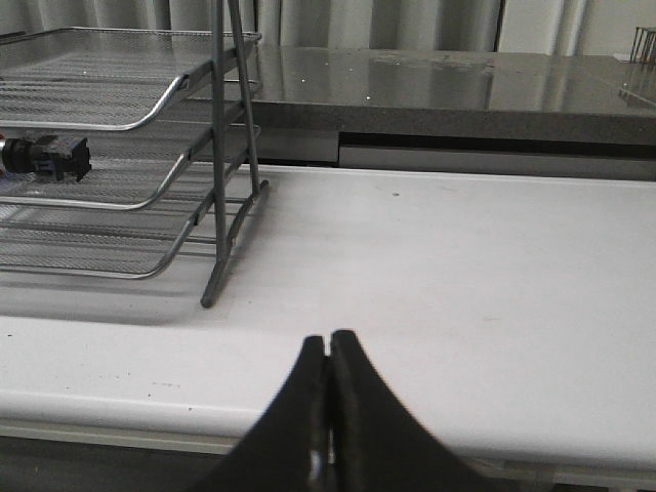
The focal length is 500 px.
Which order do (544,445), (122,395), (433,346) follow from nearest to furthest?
1. (544,445)
2. (122,395)
3. (433,346)

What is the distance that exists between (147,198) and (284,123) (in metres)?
0.38

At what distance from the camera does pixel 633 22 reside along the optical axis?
44.78 inches

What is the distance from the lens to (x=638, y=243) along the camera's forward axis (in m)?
0.56

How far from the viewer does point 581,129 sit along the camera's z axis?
2.258 ft

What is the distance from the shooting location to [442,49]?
3.962ft

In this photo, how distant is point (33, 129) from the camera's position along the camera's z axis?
1.184 feet

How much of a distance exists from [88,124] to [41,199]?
7.0 centimetres

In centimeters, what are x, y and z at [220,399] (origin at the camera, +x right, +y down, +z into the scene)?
(-7.1, 11.3, 34.8)

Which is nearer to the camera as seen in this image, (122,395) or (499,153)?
(122,395)

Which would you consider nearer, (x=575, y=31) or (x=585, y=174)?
(x=585, y=174)

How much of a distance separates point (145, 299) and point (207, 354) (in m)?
0.10

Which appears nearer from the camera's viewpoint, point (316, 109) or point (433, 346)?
point (433, 346)

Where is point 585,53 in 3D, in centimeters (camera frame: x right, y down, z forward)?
(60.3, -41.7, 117.6)

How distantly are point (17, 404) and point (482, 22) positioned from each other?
1162 millimetres

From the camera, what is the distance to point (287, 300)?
45.1cm

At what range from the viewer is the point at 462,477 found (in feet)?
0.20

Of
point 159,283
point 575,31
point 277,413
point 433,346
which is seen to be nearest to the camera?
point 277,413

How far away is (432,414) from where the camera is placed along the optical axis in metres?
0.34

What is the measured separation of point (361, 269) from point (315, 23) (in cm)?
90.4

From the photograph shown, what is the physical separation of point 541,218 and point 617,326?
210 millimetres

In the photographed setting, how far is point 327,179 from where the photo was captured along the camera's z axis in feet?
2.31

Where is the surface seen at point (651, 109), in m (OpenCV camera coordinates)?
(0.456, -0.175, 0.711)
